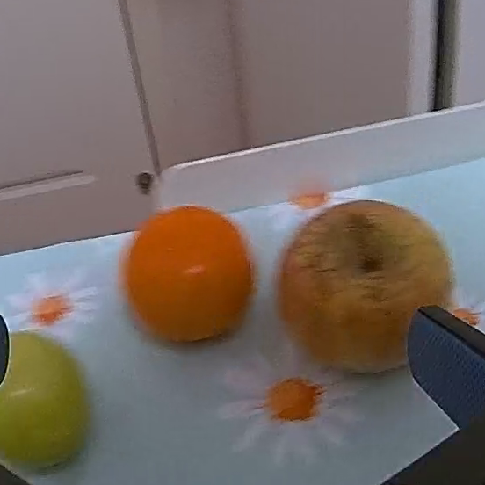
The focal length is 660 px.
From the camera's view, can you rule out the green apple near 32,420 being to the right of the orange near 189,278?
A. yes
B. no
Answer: A
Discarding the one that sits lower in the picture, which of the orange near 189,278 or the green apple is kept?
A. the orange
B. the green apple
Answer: A
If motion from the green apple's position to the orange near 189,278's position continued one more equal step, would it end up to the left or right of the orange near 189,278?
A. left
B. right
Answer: B
